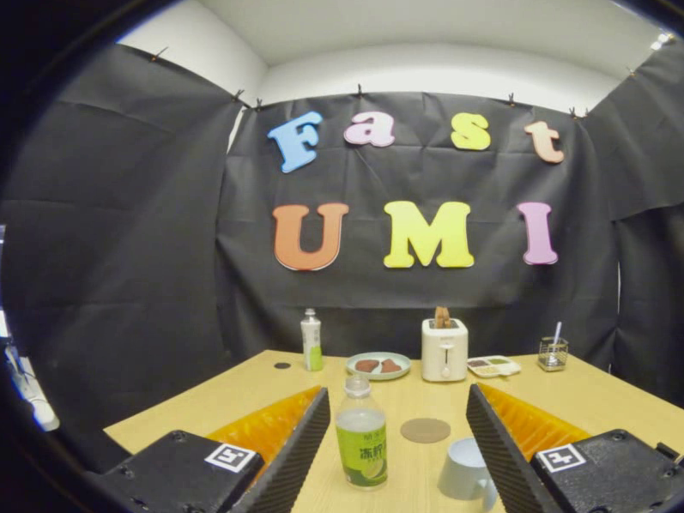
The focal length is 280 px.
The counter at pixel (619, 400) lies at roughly 0.27 meters from the camera.
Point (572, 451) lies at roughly 0.04 meters from the camera.
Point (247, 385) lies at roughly 0.62 meters from the camera.
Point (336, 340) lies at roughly 0.99 meters from the camera.
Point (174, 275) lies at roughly 0.87 meters from the camera.
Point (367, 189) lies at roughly 1.08 meters from the camera.
